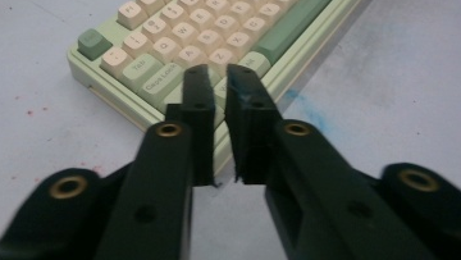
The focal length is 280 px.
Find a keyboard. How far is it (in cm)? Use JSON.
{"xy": [250, 9], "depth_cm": 20.5}
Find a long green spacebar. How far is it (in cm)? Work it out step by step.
Location: (286, 31)
Edges: (296, 3), (312, 19)
Apparent size = √((312 − 296)² + (19 − 3)²) = 23 px
Actual size ≈ 1.7 cm
Depth = focal length × actual size / apparent size = 280 × 1.7 / 23 = 20.7 cm
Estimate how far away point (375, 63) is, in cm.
19.8
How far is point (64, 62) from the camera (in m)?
0.244
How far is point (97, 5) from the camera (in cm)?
28.8
